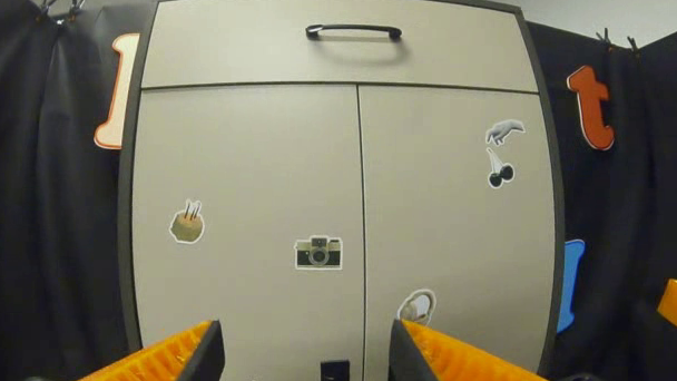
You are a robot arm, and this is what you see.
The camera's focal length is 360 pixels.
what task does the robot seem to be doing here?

Probably approaching a cabinet to open it

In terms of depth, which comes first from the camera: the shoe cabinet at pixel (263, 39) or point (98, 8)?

the shoe cabinet at pixel (263, 39)

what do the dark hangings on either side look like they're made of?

They look like black fabric.

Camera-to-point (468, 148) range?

37.5cm

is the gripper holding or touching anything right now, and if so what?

It doesn't appear to be holding or touching anything.

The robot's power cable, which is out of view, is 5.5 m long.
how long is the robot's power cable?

The power cable is 5.5 m long.

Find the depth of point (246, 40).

37.0cm

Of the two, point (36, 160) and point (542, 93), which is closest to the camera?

point (542, 93)

